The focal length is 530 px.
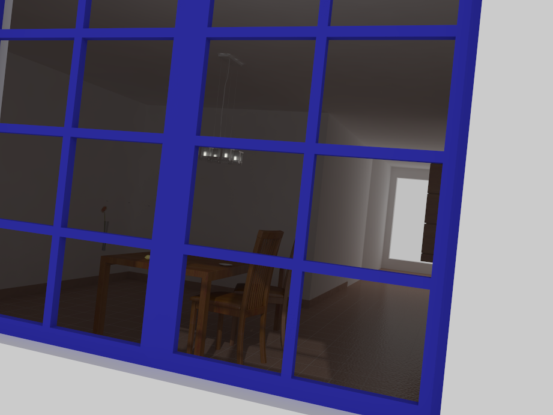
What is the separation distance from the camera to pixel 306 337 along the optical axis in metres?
5.21

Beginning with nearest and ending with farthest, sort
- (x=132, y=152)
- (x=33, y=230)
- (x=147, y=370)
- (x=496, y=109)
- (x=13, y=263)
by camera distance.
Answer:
(x=496, y=109) → (x=147, y=370) → (x=33, y=230) → (x=13, y=263) → (x=132, y=152)

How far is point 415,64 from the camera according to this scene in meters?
4.26

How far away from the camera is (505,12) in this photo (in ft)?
4.21

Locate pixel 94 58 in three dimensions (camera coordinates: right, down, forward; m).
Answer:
(-1.78, -1.46, 5.21)

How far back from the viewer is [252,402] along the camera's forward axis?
1466mm

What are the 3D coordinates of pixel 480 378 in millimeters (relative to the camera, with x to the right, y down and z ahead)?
(489, 411, 1279)

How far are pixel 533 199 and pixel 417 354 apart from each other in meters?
4.06

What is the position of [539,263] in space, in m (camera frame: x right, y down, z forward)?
(0.62, 0.13, 1.24)

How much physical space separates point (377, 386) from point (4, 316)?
9.31 ft

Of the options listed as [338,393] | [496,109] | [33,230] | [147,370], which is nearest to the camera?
[496,109]

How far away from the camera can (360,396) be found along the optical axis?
57.2 inches

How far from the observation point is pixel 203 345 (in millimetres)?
3786

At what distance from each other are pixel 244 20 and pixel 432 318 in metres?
2.82

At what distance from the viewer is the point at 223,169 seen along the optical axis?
7.23 meters

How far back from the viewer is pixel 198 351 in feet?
12.3

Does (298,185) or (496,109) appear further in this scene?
(298,185)

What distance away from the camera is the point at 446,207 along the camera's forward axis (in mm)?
1395

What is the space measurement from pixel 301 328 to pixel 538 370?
4.44m

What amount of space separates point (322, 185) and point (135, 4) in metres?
3.75

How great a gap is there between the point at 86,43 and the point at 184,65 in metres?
0.41

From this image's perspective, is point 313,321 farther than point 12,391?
Yes

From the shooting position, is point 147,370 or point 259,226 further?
point 259,226
